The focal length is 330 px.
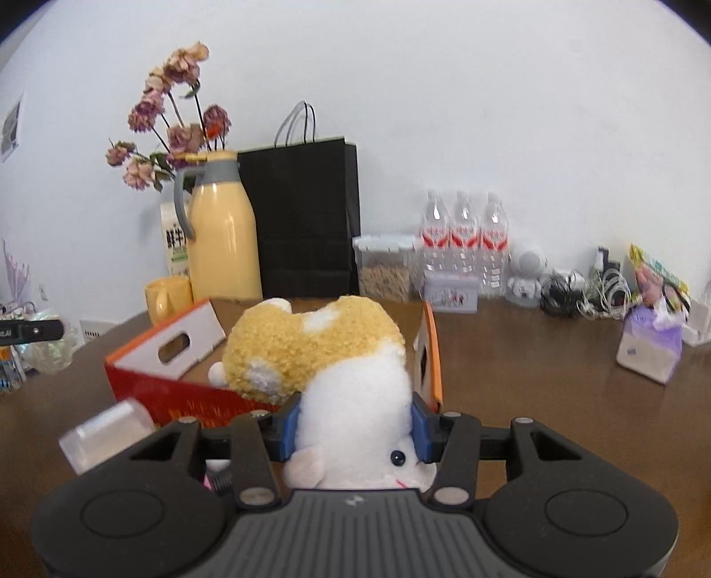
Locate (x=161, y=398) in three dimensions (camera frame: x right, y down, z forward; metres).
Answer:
(-0.179, 0.071, 0.262)

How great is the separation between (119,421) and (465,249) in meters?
0.637

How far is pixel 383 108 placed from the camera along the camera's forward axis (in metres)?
0.613

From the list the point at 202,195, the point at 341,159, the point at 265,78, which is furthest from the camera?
the point at 265,78

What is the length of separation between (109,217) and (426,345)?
3.671 feet

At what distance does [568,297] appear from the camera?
1.933 ft

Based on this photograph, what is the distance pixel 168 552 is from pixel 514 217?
29.78 inches

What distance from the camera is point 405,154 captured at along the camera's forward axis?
64.2 centimetres

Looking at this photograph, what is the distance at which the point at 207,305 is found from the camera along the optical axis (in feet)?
1.531

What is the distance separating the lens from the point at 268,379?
0.153 m

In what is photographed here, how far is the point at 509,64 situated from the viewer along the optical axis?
19.98 inches

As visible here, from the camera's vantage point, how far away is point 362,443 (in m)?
0.109

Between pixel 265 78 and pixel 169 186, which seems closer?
pixel 265 78

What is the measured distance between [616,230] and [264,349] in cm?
82.0

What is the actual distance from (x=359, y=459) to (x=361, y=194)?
67.4 centimetres

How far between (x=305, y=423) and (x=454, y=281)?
1.724 ft

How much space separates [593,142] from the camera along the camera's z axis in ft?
1.726

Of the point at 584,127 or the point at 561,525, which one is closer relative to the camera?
the point at 561,525

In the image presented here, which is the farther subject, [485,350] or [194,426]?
[485,350]

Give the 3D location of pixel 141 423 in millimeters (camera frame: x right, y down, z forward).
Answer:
(-172, 81, 214)

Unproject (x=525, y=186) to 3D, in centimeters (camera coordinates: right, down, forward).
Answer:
(36.6, -29.2, 60.9)

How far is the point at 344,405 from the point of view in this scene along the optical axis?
0.119m

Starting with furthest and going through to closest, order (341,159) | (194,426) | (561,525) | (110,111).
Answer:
(110,111)
(341,159)
(194,426)
(561,525)
